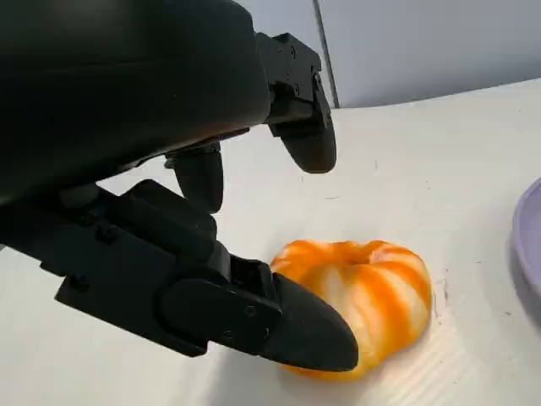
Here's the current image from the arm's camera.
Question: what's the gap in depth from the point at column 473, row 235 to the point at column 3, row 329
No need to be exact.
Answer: Roughly 3 in.

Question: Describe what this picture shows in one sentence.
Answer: A black robotic gripper is positioned beside a white-and-orange object that looks like a peeled mandarin on a white surface, with part of a pale purple object at the right edge.

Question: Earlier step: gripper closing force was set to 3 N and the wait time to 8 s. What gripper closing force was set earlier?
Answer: 3 N

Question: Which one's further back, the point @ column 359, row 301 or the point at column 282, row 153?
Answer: The point at column 282, row 153 is more distant.

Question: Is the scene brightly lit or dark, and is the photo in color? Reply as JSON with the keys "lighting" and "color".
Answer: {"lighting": "bright", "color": true}

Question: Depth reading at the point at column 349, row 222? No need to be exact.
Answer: I'd say 11 in.

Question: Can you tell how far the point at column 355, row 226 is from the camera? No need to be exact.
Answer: The depth is 11 in.

